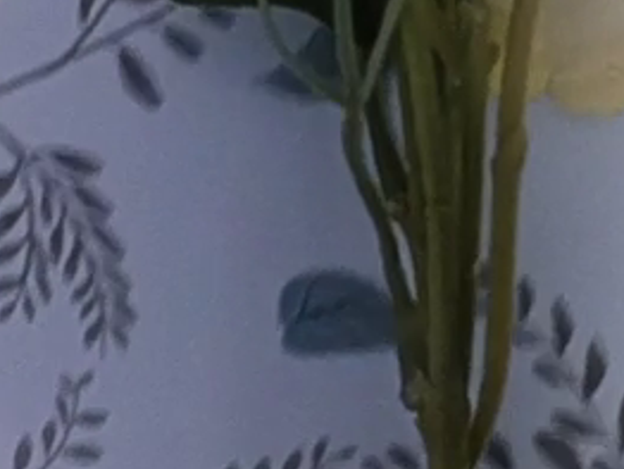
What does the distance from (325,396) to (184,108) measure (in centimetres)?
4.2

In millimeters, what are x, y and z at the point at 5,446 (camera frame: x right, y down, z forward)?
(-46, 32, 114)

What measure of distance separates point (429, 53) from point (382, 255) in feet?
0.101

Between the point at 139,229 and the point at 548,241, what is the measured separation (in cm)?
5.4

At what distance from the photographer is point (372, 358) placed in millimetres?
102

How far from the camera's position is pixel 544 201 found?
0.097 m

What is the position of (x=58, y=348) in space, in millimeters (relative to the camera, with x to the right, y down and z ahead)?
(-36, 17, 112)

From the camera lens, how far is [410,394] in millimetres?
101

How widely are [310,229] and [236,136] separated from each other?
0.051ft

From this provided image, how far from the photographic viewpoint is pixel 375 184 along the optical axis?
0.100 m

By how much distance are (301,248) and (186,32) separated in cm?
3.3

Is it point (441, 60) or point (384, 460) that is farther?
point (384, 460)

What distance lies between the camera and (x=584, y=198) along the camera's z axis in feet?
0.316

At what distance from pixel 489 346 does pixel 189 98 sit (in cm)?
5.0

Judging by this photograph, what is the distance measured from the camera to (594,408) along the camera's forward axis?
0.317 ft

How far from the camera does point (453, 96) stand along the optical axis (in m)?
0.081

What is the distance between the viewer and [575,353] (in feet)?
0.318

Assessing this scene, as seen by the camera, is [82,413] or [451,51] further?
[82,413]

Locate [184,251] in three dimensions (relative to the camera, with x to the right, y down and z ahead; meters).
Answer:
(-0.017, 0.002, 0.108)

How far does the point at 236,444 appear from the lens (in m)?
0.107

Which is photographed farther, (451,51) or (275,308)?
(275,308)
